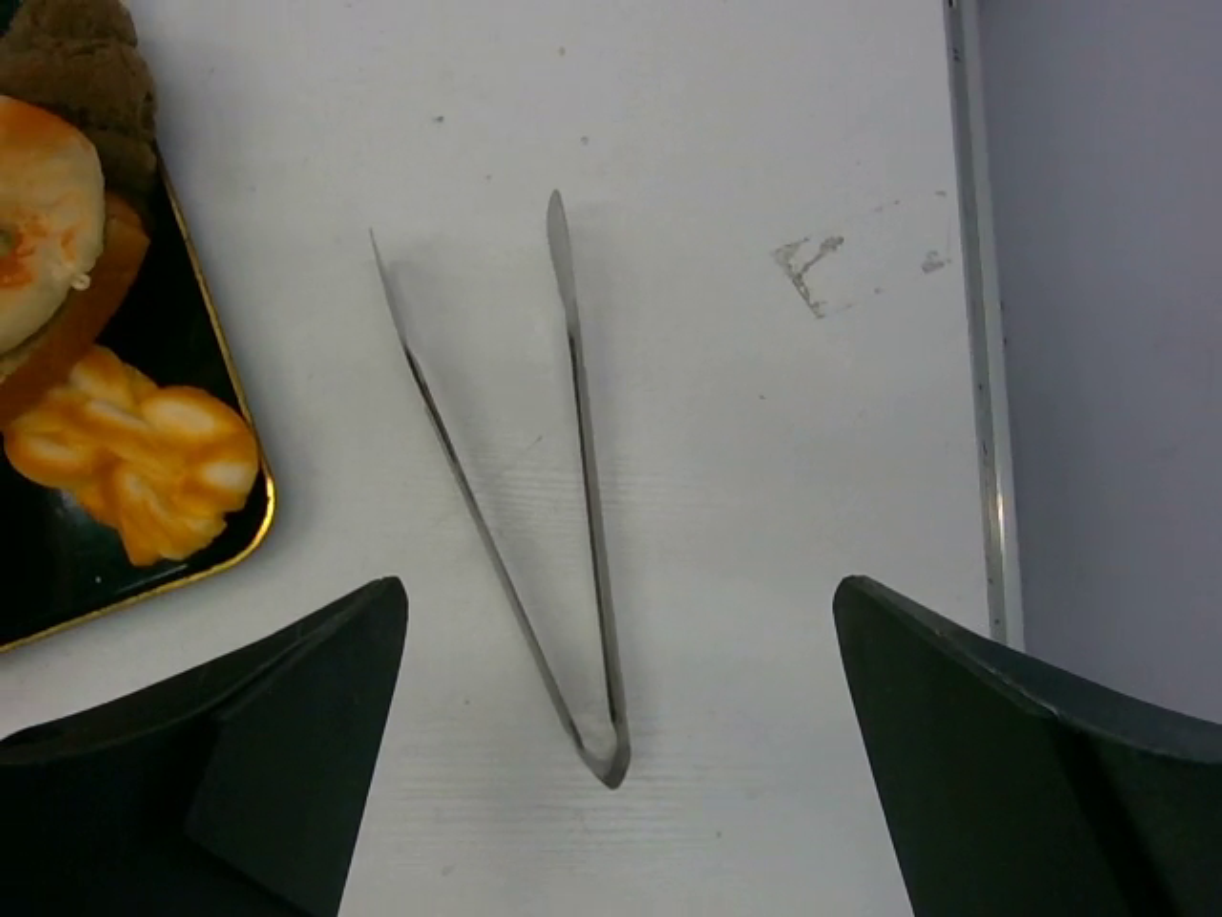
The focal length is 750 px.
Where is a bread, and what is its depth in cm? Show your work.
Location: (134, 459)
Edges: (56, 385), (225, 520)
Size in pixels = sqrt((225 - 56)^2 + (520 - 385)^2) = 216 px
Actual size: about 9.0 cm
Distance from the camera = focal length * actual size / size in pixels = 750 * 9.0 / 216 = 31.2 cm
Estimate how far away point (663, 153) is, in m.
0.399
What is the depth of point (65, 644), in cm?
32.5
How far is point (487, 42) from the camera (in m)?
0.397
